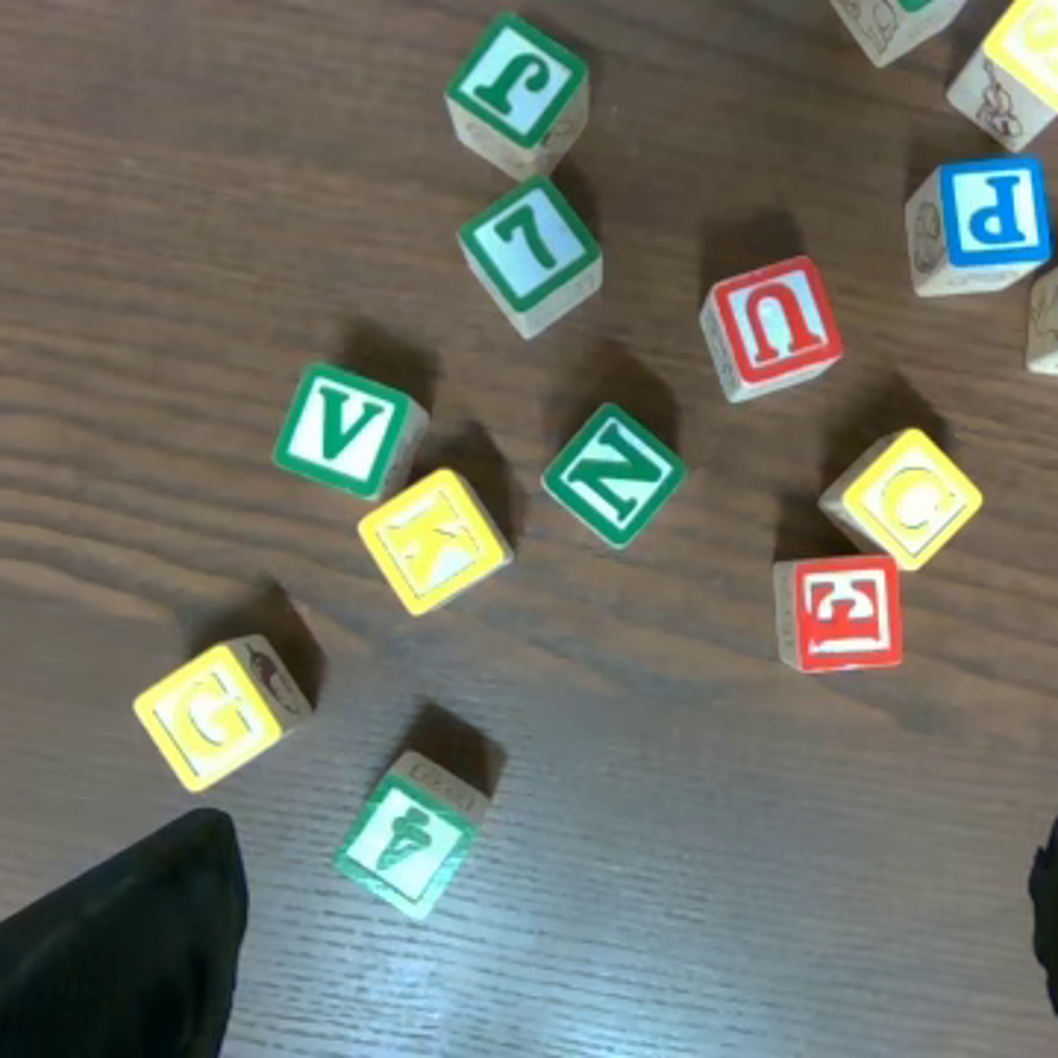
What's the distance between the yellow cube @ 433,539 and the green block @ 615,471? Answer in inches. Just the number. 2.1
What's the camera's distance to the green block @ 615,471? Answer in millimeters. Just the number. 260
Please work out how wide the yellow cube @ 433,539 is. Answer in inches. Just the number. 1.2
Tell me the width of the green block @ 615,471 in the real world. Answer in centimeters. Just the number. 2.9
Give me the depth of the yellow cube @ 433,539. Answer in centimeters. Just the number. 25.7
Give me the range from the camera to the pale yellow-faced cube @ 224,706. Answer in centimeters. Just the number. 25.4
